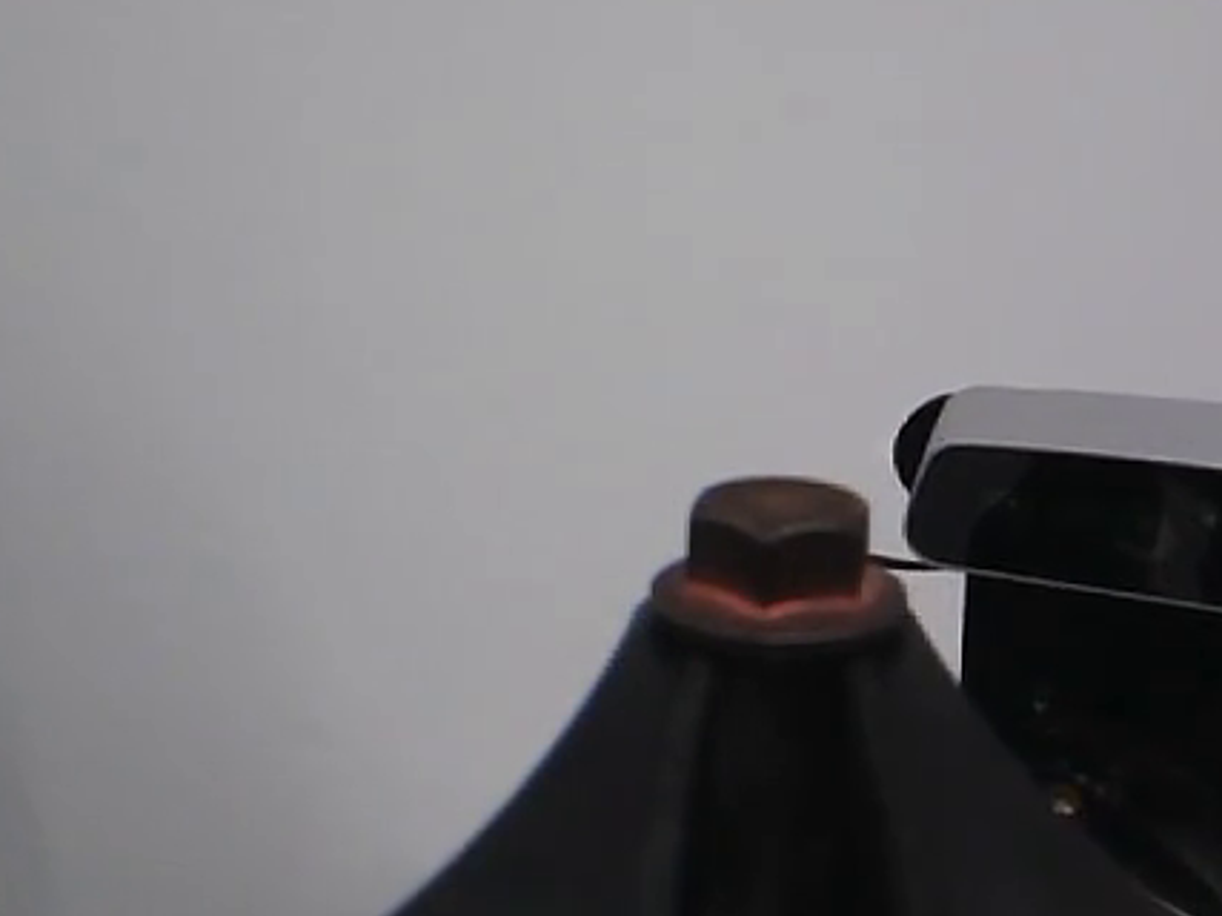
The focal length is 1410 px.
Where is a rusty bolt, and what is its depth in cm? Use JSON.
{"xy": [774, 548], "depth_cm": 10.6}
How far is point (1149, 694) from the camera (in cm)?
21.8
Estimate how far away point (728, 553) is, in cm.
10.9
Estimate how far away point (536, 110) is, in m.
0.651
